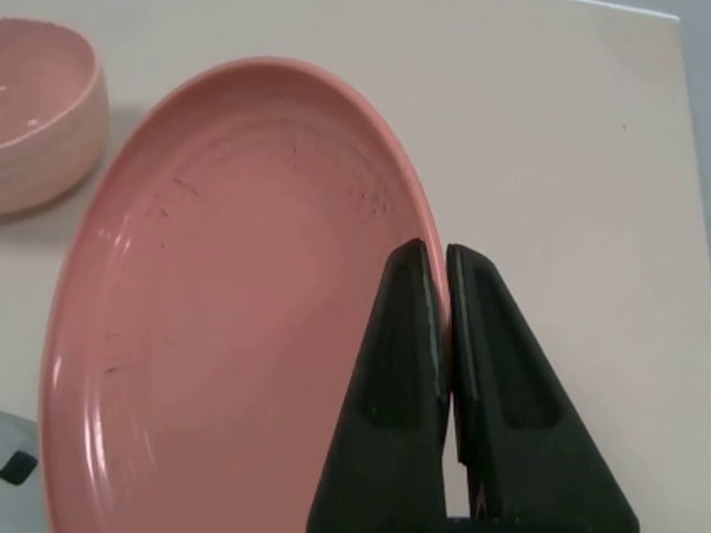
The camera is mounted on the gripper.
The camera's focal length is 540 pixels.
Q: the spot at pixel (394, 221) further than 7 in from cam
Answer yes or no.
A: no
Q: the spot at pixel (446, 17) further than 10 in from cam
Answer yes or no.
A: yes
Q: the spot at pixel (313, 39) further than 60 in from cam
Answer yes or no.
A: no
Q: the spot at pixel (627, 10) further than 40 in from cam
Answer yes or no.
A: no
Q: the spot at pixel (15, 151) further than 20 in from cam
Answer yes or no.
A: no
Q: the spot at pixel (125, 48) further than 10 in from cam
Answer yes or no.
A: yes
